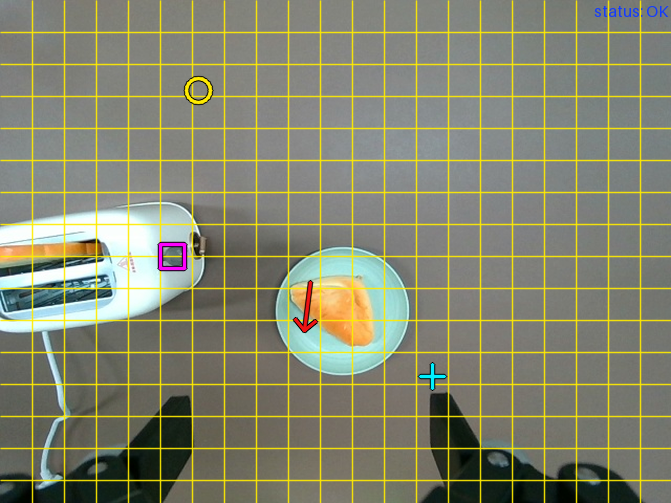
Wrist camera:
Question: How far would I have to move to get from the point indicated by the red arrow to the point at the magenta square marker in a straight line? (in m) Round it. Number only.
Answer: 0.24

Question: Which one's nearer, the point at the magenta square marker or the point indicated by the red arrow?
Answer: point at the magenta square marker

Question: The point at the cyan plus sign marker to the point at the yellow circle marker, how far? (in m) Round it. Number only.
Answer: 0.57

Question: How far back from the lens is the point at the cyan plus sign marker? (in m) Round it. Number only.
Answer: 0.65

